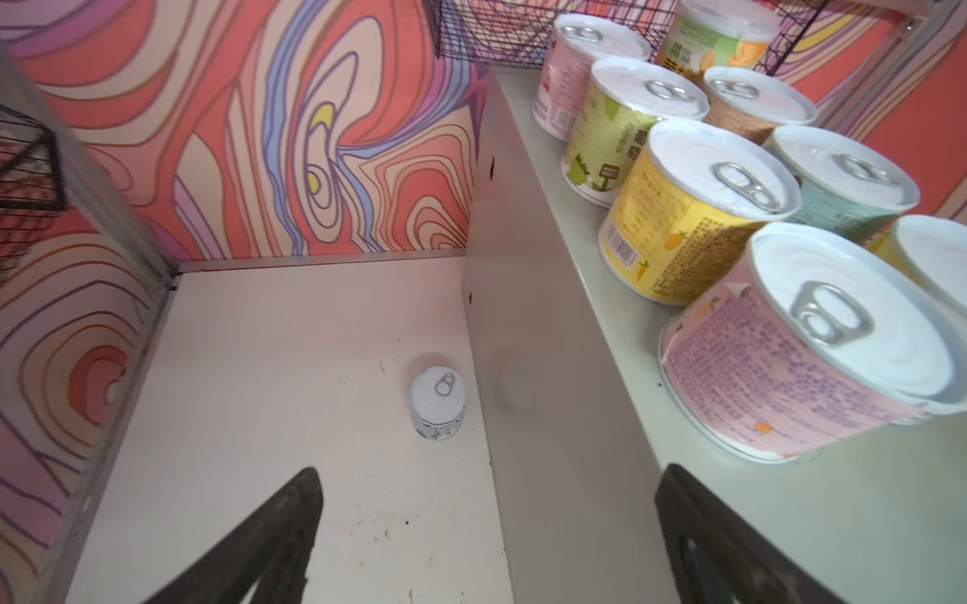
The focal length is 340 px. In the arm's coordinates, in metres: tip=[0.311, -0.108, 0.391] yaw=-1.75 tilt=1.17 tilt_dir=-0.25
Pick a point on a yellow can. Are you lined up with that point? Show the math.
Yellow can: at (706, 187)
Where the gripper would land if lowered vertically: (428, 573)
Gap right in the image ≈ 0.100 m
Gap up in the image ≈ 0.112 m
Image right, in the arm's axes = (cos(yaw), sin(yaw)) = (cos(-1.75), sin(-1.75)) = (-0.178, -0.984)
Image up, in the arm's axes = (-sin(yaw), cos(yaw)) = (0.984, -0.178)
Move = gap right · image right + gap up · image up = 0.100 · (-0.178, -0.984) + 0.112 · (0.984, -0.178) = (0.092, -0.118) m
Goal = tip + move = (0.311, -0.108) + (0.092, -0.118) = (0.403, -0.226) m
Length of the move = √(0.092² + (-0.118)²) = 0.150 m
Lined up (within 0.02 m)? 0.150 ≥ 0.02, so no
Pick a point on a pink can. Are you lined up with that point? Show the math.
Pink can: at (814, 351)
Where the gripper would land if lowered vertically: (428, 573)
Gap right in the image ≈ 0.101 m
Gap up in the image ≈ 0.032 m
Image right, in the arm's axes = (cos(yaw), sin(yaw)) = (cos(-1.75), sin(-1.75)) = (-0.178, -0.984)
Image up, in the arm's axes = (-sin(yaw), cos(yaw)) = (0.984, -0.178)
Move = gap right · image right + gap up · image up = 0.101 · (-0.178, -0.984) + 0.032 · (0.984, -0.178) = (0.014, -0.105) m
Goal = tip + move = (0.311, -0.108) + (0.014, -0.105) = (0.325, -0.213) m
Length of the move = √(0.014² + (-0.105)²) = 0.106 m
Lined up (within 0.02 m)? 0.106 ≥ 0.02, so no
